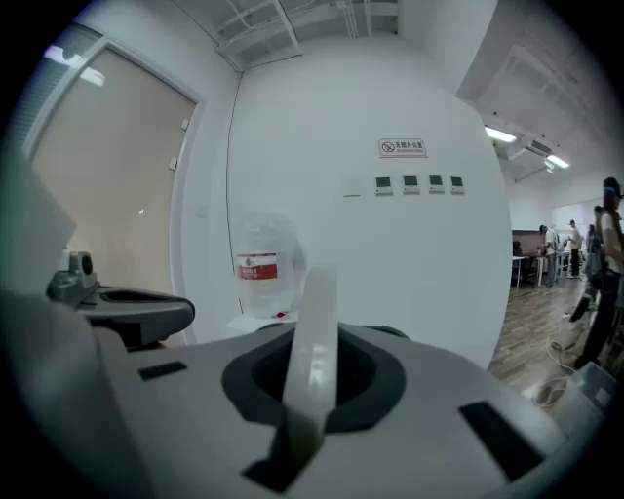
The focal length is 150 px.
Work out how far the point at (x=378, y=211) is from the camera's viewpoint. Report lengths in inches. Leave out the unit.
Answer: 25.4
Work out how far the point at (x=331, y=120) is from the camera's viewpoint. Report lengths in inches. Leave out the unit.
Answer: 27.2
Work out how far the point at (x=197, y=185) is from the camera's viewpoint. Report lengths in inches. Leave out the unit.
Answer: 33.1
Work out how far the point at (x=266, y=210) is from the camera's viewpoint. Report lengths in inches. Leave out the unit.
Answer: 31.8
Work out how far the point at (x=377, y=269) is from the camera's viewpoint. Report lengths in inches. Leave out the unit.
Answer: 25.7
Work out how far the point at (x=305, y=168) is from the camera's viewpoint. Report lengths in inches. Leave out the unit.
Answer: 29.1
